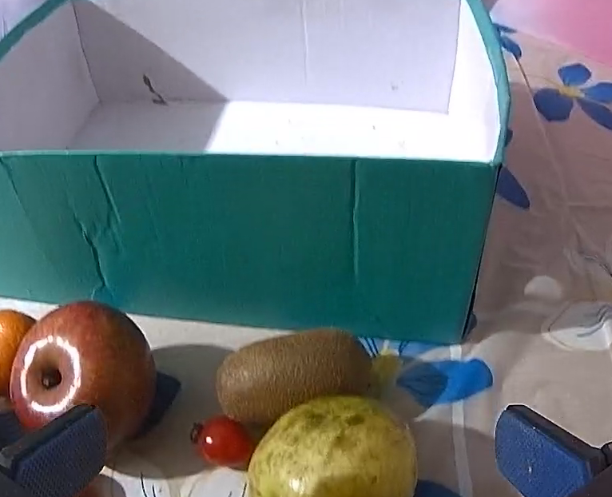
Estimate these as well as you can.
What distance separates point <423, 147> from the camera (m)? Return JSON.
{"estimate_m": 0.385}

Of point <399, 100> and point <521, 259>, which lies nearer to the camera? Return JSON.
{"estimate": "point <521, 259>"}

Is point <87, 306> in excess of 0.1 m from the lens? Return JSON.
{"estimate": true}

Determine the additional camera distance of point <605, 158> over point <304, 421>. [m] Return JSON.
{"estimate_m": 0.173}

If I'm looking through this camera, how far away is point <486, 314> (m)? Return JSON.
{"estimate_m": 0.292}

